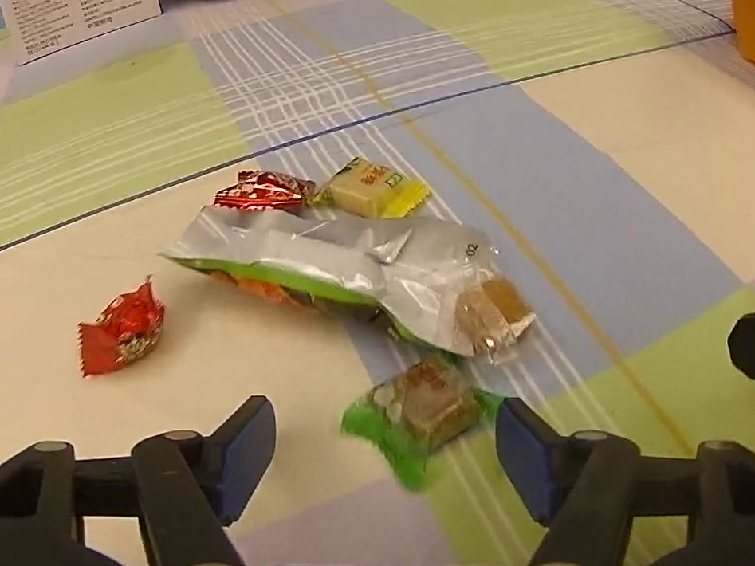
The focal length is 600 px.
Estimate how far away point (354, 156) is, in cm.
27.0
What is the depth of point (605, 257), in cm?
21.6
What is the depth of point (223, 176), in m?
0.266
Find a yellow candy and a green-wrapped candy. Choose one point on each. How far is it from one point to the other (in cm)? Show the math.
Yellow candy: at (373, 190), depth ~ 23.8 cm
Green-wrapped candy: at (418, 418), depth ~ 15.9 cm
Gap across the image ~ 7.3 cm
Depth gap = 23.8 - 15.9 = 7.9 cm
Total distance = sqrt(gap across the image**2 + depth gap**2) = sqrt(7.3**2 + 7.9**2) = 10.8 cm
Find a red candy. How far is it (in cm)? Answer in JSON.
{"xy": [123, 328], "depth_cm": 18.2}
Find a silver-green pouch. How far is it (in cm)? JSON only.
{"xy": [339, 269], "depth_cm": 19.2}
